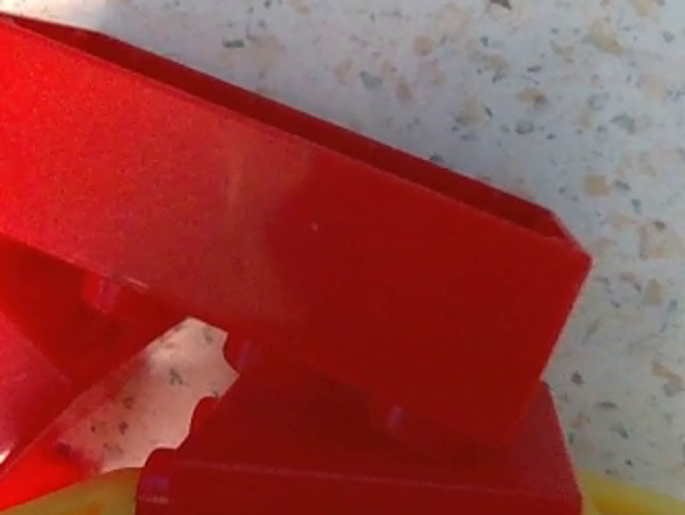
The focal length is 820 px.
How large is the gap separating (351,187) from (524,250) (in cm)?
1.6

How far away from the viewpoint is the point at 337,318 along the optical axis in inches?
2.89

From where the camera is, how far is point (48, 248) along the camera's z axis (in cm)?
7.6

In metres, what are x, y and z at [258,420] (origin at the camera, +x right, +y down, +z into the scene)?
(-0.008, 0.016, 0.079)

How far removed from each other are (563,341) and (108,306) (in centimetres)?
5.5

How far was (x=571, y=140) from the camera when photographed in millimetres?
97

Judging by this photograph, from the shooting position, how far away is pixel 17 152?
0.075 metres

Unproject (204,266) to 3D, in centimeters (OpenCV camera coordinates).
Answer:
(-1.3, 0.1, 7.4)

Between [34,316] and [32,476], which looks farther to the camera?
[32,476]

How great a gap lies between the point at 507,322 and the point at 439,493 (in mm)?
16

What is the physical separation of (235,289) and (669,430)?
6.0 centimetres

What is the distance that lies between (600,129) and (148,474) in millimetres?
64

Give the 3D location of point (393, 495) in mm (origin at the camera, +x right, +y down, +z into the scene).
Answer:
(4, 20, 70)

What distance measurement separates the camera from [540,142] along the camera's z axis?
9.8cm

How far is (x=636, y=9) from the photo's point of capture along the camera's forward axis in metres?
0.094

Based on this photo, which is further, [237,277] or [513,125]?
[513,125]

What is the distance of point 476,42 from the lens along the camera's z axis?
97mm

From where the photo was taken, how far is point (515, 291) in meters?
0.071

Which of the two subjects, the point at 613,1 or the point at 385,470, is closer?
the point at 385,470

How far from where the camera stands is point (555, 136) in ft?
0.320
